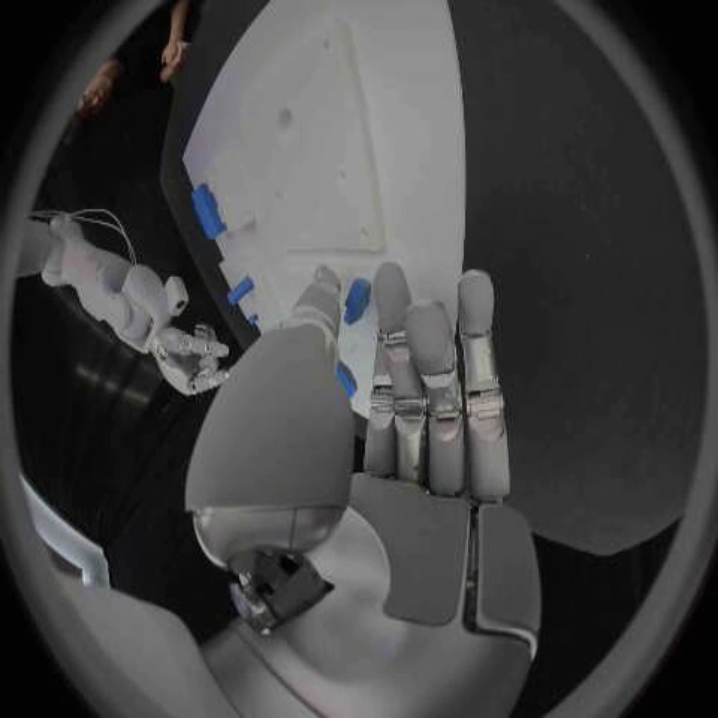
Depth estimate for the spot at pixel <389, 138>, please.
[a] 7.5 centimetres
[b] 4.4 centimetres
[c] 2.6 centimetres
[a]
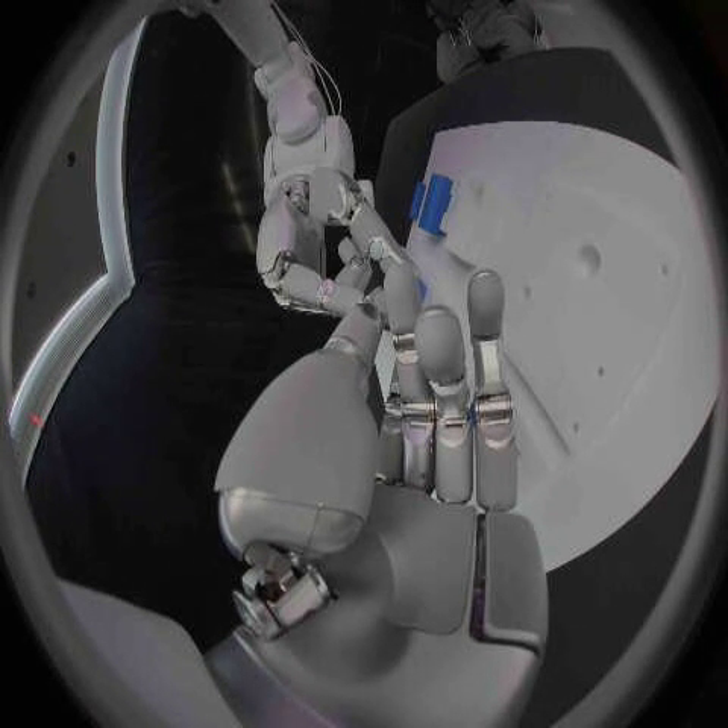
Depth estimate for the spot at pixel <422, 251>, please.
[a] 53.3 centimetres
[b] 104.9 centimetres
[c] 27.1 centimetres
[c]
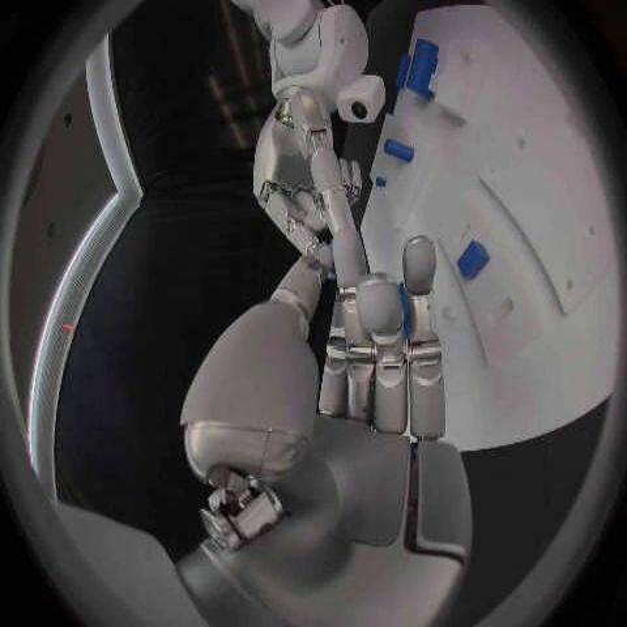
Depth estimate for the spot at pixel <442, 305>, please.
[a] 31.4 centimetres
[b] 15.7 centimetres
[b]
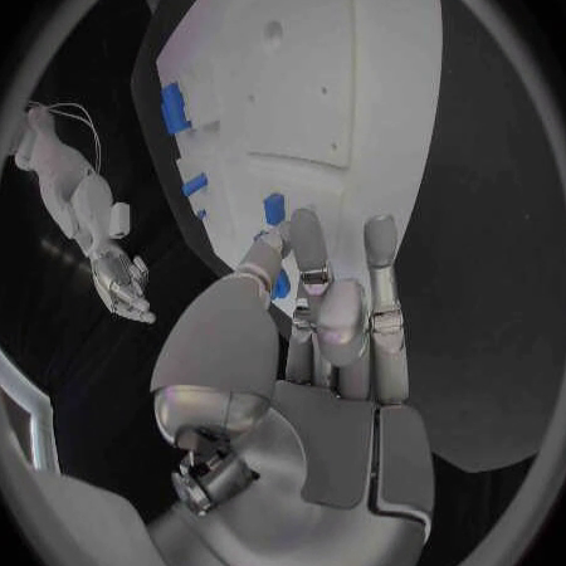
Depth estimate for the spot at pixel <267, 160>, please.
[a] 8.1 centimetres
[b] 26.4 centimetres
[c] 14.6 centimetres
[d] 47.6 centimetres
[c]
